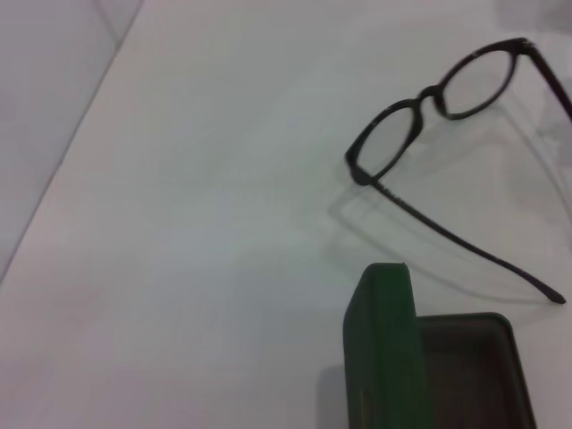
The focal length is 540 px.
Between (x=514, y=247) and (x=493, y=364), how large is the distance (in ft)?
0.262

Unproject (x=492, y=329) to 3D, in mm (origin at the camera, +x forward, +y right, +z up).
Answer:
(279, 108, -57)

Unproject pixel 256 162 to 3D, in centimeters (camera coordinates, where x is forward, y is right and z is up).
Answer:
(41.0, -1.8, 4.1)

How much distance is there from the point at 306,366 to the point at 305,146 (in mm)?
169

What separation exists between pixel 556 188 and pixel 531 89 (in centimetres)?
8.8

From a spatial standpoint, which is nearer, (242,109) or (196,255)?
(196,255)

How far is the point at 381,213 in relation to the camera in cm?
36.0

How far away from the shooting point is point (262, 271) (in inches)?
13.96

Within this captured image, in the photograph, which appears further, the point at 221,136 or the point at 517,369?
the point at 221,136

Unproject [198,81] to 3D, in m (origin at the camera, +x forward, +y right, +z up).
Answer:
(0.477, -0.071, 0.118)

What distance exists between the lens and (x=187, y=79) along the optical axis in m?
0.482

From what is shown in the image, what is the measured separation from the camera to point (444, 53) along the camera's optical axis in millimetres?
432

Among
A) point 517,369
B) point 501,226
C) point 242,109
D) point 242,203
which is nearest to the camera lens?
point 517,369

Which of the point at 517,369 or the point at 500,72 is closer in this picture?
the point at 517,369

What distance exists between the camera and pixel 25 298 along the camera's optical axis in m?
0.385

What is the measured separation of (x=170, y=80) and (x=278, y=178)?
161mm

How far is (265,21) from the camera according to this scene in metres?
0.506

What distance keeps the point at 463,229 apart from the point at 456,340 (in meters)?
0.081

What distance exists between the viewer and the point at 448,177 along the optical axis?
14.35 inches

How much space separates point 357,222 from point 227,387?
13.3 centimetres

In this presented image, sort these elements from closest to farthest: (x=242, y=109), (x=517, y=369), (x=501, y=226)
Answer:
1. (x=517, y=369)
2. (x=501, y=226)
3. (x=242, y=109)

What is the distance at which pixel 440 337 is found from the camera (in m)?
0.287

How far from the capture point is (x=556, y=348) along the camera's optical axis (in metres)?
0.288
